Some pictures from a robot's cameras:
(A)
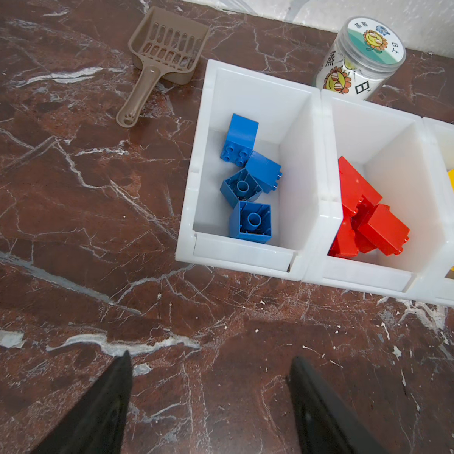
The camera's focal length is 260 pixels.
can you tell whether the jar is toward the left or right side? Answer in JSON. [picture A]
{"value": "right"}
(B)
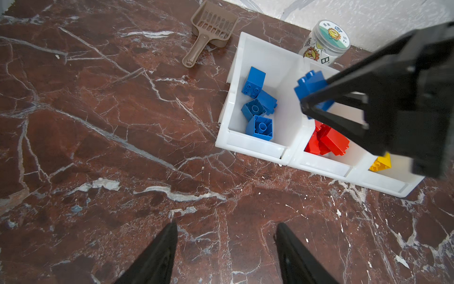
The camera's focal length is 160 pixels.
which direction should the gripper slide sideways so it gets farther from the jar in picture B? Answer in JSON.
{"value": "left"}
